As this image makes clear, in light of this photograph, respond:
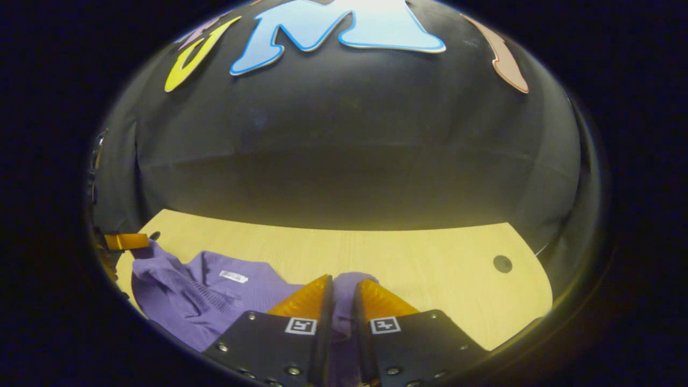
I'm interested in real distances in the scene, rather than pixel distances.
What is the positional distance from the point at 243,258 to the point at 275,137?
240mm

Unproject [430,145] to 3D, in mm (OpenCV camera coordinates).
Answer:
(130, -91, 225)

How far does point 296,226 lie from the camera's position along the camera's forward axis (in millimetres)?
332

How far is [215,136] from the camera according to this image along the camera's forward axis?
0.808ft

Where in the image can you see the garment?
[204, 295]

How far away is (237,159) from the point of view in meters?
0.268

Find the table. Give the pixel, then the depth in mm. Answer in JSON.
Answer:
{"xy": [430, 258], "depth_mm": 247}

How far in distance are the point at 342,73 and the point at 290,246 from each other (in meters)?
0.327

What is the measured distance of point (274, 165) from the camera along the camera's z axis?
0.267 meters

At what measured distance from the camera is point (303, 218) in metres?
0.320

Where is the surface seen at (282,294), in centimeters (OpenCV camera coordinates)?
(-8.0, 14.0, 17.9)

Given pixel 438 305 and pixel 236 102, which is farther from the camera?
pixel 236 102

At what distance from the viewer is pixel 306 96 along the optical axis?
0.204 m

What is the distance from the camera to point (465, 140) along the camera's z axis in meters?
0.212

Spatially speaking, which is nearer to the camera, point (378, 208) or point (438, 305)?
point (438, 305)

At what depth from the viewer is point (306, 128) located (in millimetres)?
231

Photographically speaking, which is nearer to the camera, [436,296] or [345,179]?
[436,296]

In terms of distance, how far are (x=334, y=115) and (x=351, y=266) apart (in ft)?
0.836

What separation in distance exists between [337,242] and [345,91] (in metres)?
0.277
